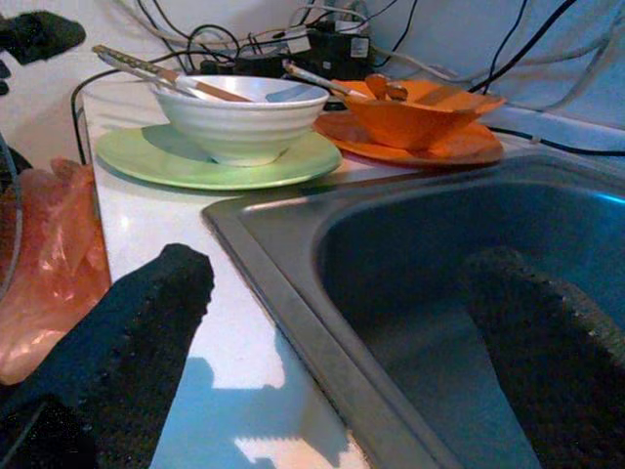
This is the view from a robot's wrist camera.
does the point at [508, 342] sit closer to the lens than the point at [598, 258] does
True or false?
True.
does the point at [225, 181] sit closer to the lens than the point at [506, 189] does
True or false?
True.
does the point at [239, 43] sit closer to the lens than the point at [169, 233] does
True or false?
False.
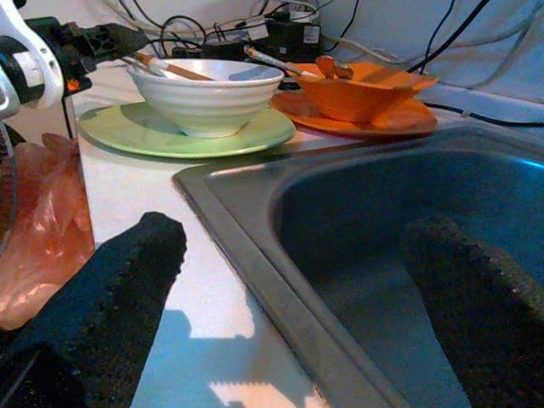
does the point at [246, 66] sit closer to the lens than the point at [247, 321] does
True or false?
False.
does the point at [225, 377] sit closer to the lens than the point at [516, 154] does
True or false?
True.
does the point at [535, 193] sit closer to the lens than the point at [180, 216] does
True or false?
False.
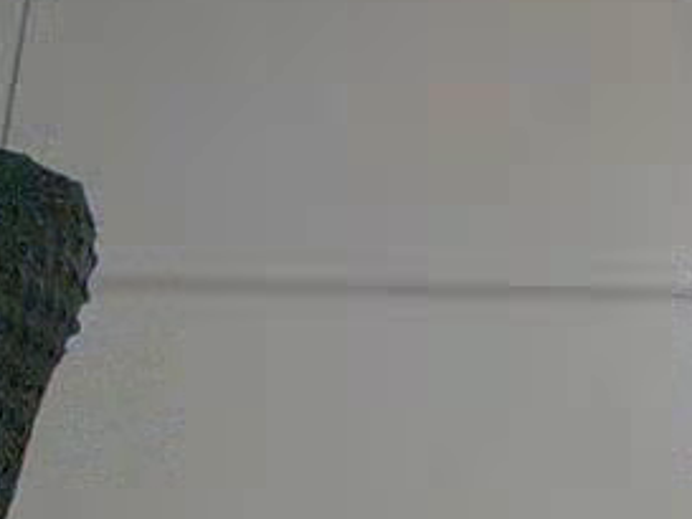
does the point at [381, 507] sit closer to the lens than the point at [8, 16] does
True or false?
True.
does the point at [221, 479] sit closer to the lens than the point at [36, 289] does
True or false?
False.
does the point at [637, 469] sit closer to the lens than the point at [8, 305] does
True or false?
False.
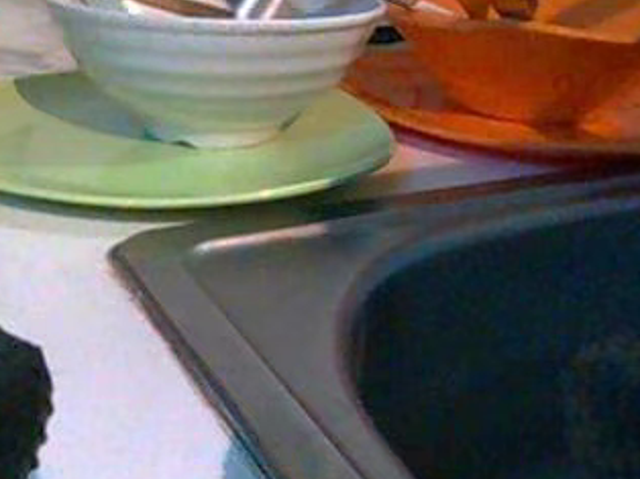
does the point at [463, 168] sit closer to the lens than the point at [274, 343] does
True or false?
False.
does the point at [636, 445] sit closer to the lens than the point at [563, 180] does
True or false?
True.
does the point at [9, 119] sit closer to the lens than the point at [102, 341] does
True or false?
False.
